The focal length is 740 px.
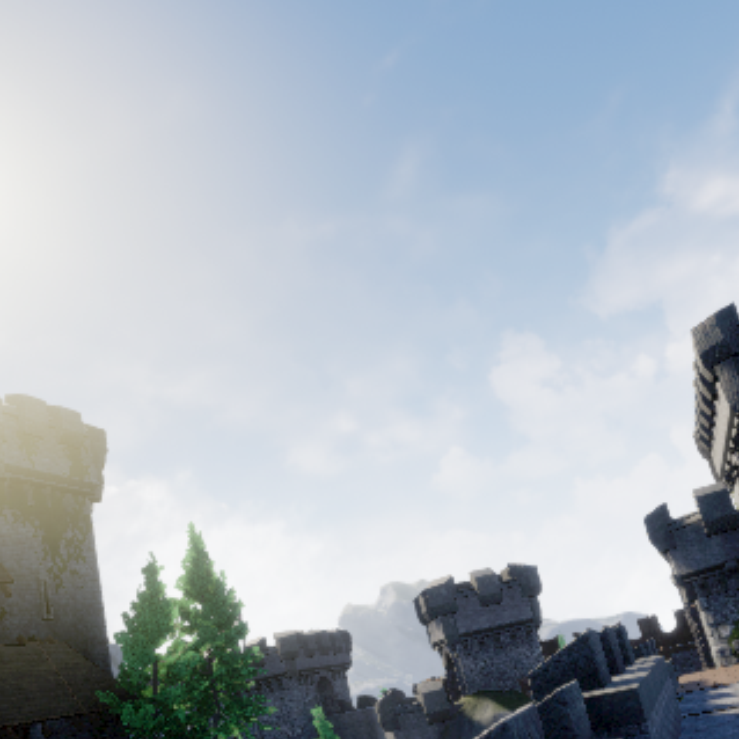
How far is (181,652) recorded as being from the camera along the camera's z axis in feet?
91.9

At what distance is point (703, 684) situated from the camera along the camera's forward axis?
84.0 feet

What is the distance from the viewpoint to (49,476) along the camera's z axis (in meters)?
34.3

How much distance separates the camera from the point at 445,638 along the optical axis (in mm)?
42064

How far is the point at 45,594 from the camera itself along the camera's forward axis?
31.7 metres

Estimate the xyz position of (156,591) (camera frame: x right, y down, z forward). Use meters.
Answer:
(-8.70, 9.18, 28.81)

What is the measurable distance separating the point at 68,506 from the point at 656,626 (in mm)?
33760

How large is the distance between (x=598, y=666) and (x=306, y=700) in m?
47.9

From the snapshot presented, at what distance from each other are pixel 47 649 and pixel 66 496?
8.79 metres

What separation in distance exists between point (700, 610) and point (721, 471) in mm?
12546

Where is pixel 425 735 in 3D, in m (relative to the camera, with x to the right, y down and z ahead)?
(3.23, 21.40, 39.94)

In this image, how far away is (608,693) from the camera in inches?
421

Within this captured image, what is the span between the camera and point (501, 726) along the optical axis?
6.00 m

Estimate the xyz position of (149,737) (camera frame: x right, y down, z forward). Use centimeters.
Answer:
(-871, 1458, 2685)

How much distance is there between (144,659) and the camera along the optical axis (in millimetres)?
26749

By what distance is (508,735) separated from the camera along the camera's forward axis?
597 cm
